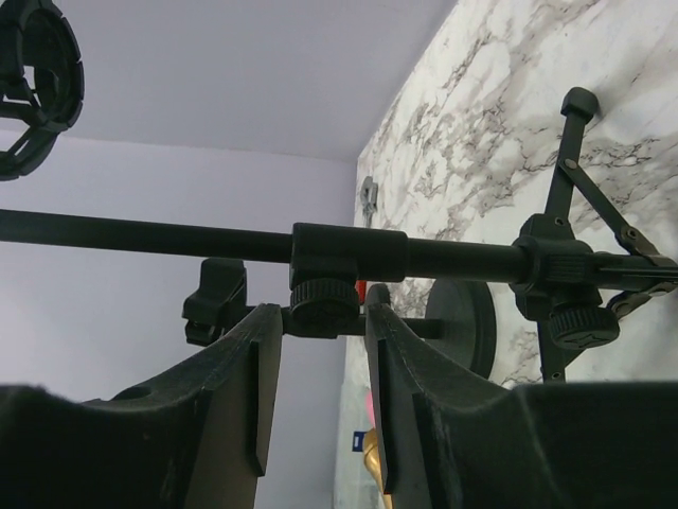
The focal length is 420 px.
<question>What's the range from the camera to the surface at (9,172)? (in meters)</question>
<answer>0.186 meters</answer>
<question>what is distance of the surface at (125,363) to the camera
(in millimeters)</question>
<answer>863 millimeters</answer>
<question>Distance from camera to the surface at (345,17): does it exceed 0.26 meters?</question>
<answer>Yep</answer>
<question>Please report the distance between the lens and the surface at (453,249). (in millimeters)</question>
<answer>147 millimeters</answer>
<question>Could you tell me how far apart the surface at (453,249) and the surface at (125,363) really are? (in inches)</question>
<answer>35.3 inches</answer>
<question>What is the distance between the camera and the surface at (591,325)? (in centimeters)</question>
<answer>14.1 centimeters</answer>
